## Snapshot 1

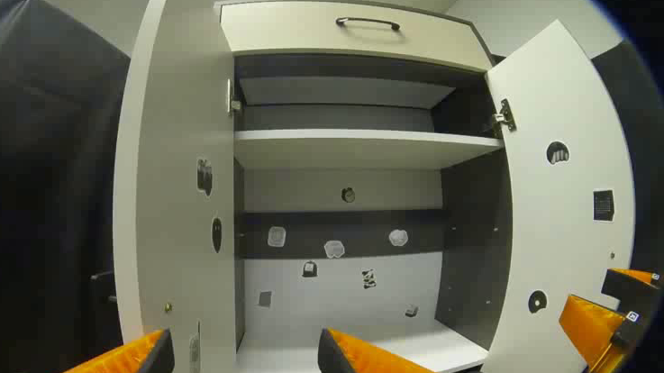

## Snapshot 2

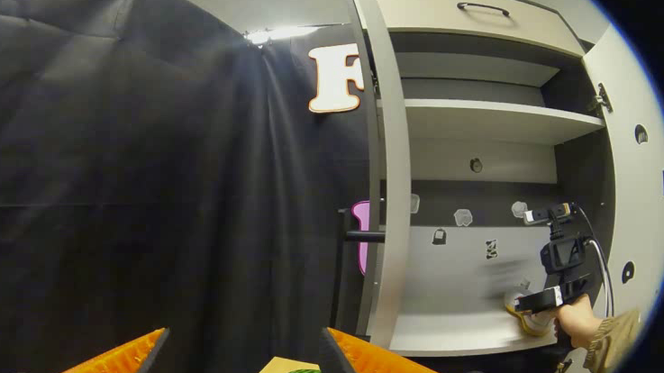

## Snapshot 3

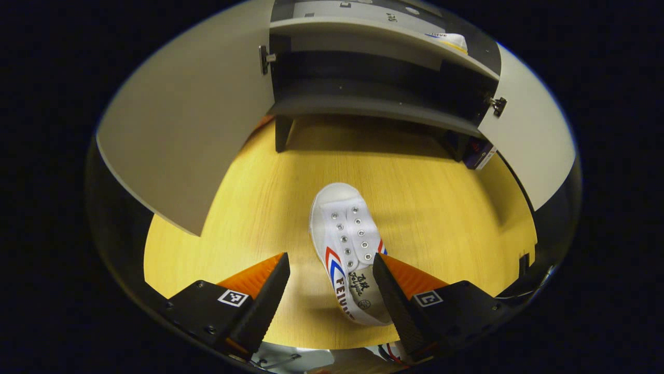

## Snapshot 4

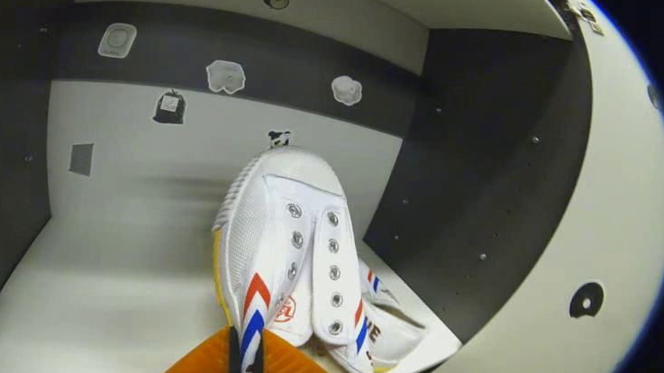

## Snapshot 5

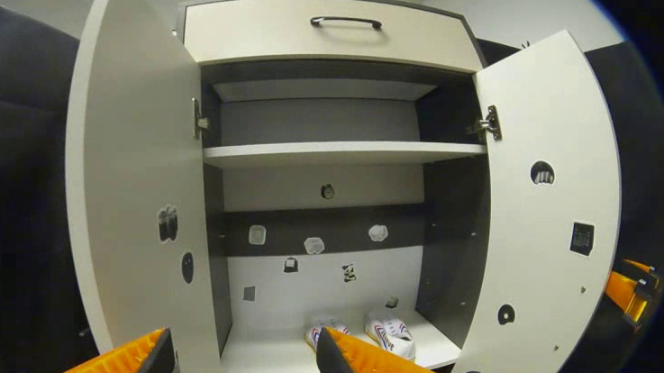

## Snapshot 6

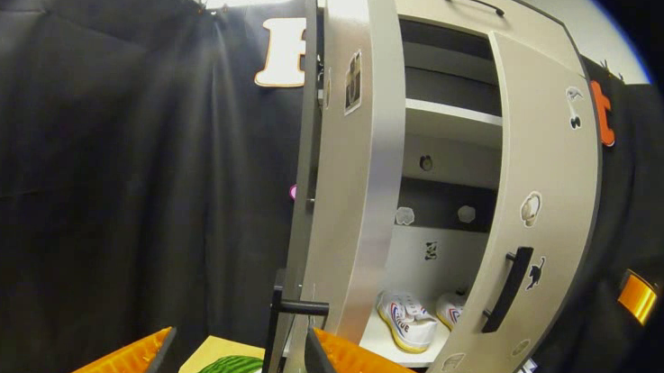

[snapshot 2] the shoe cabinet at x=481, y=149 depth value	0.651 m
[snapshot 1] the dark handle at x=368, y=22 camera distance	0.479 m
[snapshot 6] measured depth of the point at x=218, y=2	0.749 m
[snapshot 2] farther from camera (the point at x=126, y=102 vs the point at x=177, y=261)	The point at x=177, y=261
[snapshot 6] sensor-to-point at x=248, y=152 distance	0.784 m
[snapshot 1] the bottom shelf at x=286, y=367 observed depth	0.437 m
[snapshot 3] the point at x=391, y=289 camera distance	0.087 m
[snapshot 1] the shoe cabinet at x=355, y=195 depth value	0.674 m
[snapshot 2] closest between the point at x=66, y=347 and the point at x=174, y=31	The point at x=66, y=347
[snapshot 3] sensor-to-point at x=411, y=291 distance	0.076 m
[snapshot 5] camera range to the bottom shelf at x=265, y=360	0.472 m
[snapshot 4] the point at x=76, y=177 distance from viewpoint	0.231 m
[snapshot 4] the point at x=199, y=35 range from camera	0.249 m
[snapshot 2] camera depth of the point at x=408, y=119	0.519 m
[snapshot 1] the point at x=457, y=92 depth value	0.615 m
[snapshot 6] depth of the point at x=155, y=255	0.608 m
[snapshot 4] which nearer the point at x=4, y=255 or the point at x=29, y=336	The point at x=29, y=336
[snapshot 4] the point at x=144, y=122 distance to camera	0.252 m
